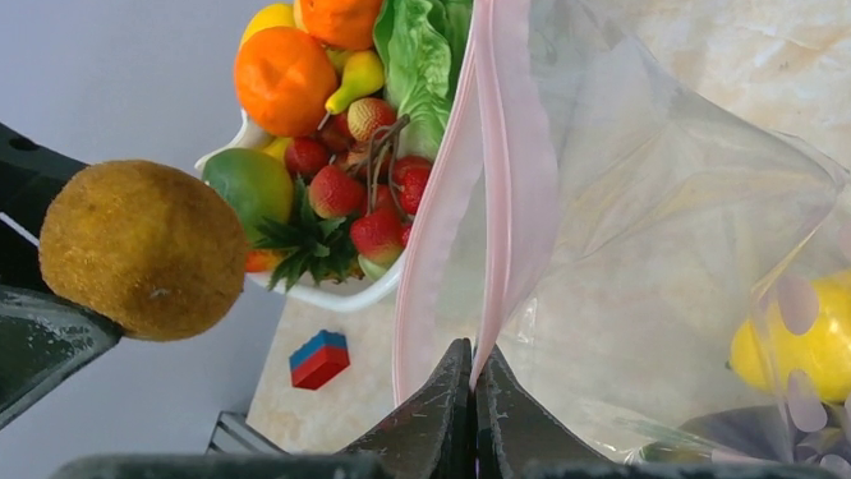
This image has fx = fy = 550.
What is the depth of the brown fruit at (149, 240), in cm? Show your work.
Physical size ~ 4.5 cm
Endpoints: (105, 316), (188, 175)
Apparent size = sqrt((188 - 105)**2 + (316 - 175)**2) = 164 px
Depth = focal length * physical size / apparent size = 550 * 4.5 / 164 = 15.1 cm
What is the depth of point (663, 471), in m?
0.03
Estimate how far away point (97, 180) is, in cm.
15.1
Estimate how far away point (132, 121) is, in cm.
62.4
